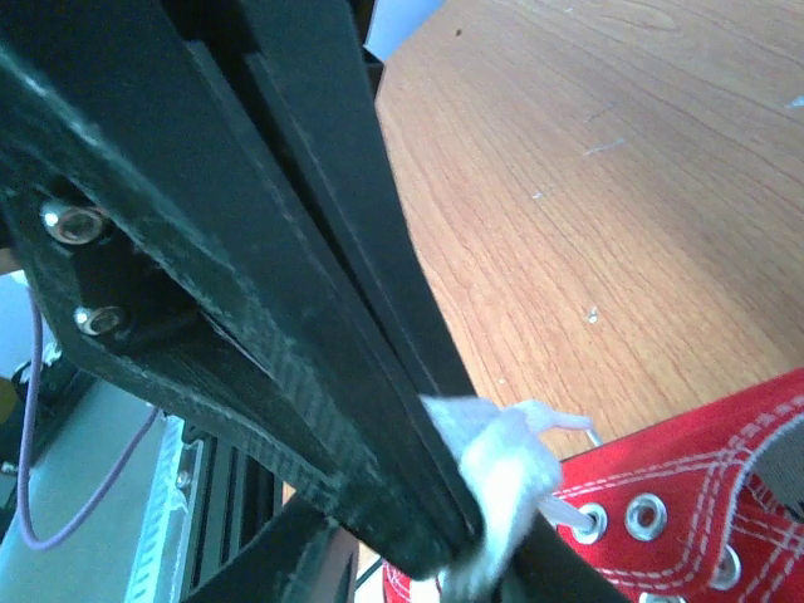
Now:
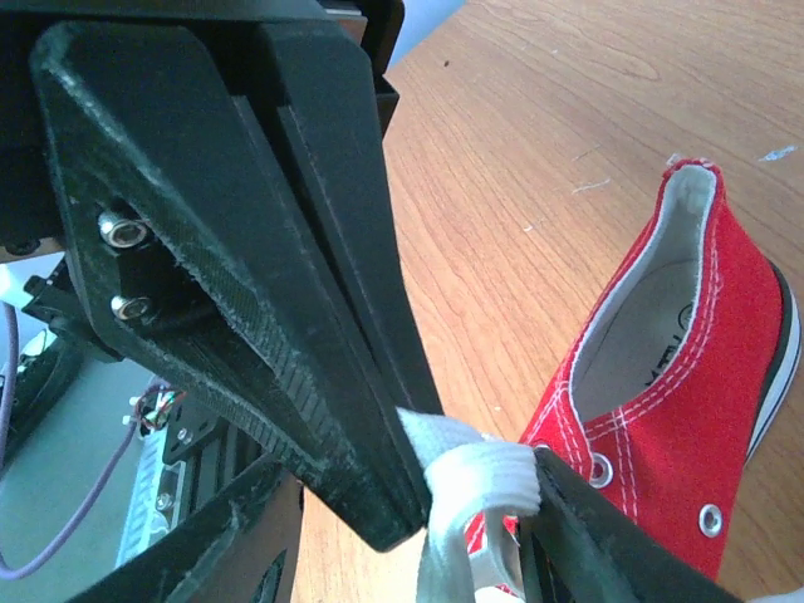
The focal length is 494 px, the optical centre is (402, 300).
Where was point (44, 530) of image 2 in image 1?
[78, 507]
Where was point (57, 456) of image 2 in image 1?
[90, 437]
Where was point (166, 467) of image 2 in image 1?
[185, 447]
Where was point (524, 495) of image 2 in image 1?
moved
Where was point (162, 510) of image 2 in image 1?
[181, 487]
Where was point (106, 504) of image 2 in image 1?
[132, 482]
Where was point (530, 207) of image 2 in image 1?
[540, 174]
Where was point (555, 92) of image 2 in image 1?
[568, 52]
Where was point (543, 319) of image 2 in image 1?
[550, 288]
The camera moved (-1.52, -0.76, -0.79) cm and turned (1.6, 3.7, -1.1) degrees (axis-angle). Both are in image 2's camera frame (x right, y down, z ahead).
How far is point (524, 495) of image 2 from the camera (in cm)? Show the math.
Match in image 1: it moved, so can't triangulate
Estimated depth ≈ 6.8 cm
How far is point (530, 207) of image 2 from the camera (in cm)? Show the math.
Match in image 1: (540, 174)
Lens distortion: small
With the camera's turn undone = (540, 174) rotated by (-1.6, -3.7, 1.1) degrees = (508, 193)
Parallax in x = 508 - 530 = -22 px
Pixels from centre = 508 - 402 = 106 px
Depth = (focal length · move right - pixels from centre · move ahead) / parallax = (494 · (-1.52) - 106 · (-0.79)) / (-22) = (-750.88 - (-83.74)) / (-22) = -667.14 / (-22) = 30.3 cm
